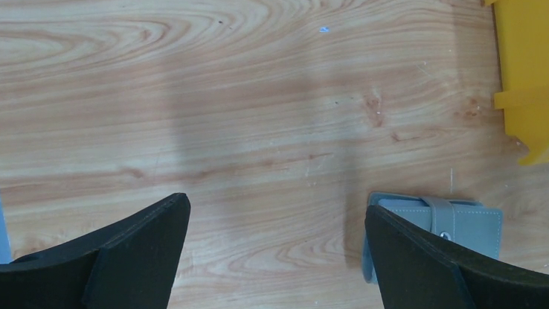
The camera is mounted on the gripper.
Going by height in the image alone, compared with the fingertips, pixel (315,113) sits higher.
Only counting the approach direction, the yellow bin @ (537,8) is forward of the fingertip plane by 16 centimeters.
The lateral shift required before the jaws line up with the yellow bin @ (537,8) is 19 centimeters right.
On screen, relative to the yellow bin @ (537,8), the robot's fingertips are lower.
